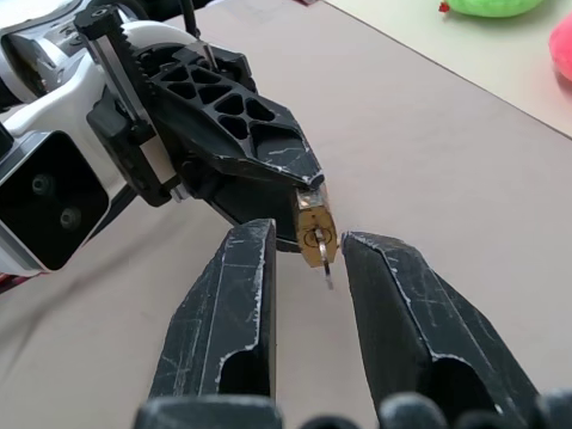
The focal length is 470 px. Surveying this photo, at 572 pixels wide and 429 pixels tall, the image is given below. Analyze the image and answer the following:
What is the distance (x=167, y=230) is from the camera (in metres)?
0.309

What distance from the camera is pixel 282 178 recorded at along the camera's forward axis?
13.7 cm

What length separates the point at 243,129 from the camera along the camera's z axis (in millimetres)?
151

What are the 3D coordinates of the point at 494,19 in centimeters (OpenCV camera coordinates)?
(17.6, -16.4, 40.0)

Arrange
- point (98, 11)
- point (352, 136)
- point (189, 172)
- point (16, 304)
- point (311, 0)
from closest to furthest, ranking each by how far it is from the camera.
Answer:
point (98, 11), point (189, 172), point (16, 304), point (352, 136), point (311, 0)

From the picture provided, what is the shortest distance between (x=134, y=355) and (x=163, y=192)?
0.105 meters

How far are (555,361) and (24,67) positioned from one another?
296 millimetres

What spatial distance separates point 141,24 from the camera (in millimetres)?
188

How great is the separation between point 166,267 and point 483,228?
181 millimetres

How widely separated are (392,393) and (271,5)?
0.547m

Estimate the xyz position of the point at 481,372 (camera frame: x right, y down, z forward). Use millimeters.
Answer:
(25, 20, 61)

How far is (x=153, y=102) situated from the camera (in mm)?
167

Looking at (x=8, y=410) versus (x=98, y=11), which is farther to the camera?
(x=8, y=410)

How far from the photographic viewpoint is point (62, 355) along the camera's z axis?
258 mm

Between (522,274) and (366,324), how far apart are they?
0.176 meters

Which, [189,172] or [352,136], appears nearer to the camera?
[189,172]

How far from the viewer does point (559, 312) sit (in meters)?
0.212

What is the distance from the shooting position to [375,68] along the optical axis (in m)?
0.394

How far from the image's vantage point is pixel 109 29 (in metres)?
0.148

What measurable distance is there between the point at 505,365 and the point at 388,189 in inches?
9.20

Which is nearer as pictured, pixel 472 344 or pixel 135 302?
pixel 472 344

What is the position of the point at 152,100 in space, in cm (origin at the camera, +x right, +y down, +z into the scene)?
(-4.7, -4.0, 16.6)

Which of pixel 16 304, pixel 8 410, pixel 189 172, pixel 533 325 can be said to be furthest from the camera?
pixel 16 304
